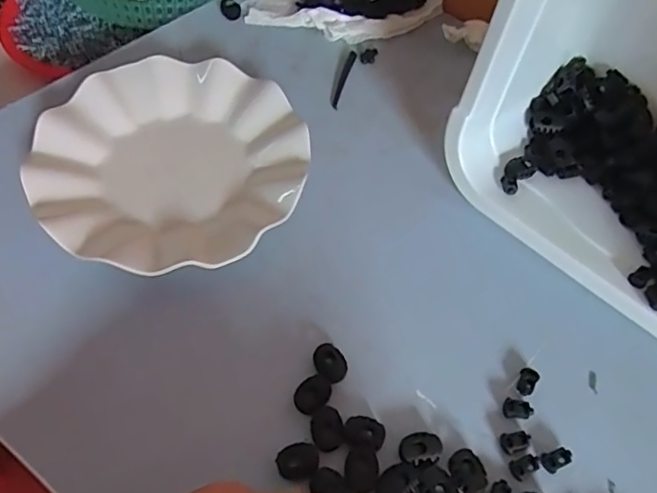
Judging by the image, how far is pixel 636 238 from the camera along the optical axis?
0.368 meters

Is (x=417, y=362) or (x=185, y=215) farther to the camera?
(x=185, y=215)

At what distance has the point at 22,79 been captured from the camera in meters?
0.557

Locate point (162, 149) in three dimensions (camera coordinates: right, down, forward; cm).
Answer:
(-12.0, -7.0, 40.8)

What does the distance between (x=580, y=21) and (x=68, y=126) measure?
36.3 centimetres

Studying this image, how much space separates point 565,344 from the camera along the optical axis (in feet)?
1.094

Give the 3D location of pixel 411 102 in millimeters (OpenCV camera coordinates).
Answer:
(66, -114, 446)

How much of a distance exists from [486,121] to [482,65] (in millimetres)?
49

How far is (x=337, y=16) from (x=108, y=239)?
273 millimetres

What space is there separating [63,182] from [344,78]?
0.229 metres

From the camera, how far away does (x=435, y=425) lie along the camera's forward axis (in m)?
0.306

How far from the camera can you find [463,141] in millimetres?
369

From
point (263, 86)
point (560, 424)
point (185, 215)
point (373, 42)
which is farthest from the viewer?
point (373, 42)

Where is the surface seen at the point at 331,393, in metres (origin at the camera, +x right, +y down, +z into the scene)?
(0.002, 0.082, 0.313)

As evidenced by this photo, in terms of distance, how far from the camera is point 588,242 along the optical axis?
0.365 m

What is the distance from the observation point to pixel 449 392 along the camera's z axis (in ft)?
1.052

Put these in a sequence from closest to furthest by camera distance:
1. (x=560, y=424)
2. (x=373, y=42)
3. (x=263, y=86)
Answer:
1. (x=560, y=424)
2. (x=263, y=86)
3. (x=373, y=42)

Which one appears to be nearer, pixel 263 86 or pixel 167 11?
pixel 263 86

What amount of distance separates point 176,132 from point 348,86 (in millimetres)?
142

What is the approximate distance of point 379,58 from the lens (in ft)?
1.575

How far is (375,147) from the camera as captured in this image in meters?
0.407

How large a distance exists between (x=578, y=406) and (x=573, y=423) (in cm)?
1.1

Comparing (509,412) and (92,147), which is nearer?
(509,412)
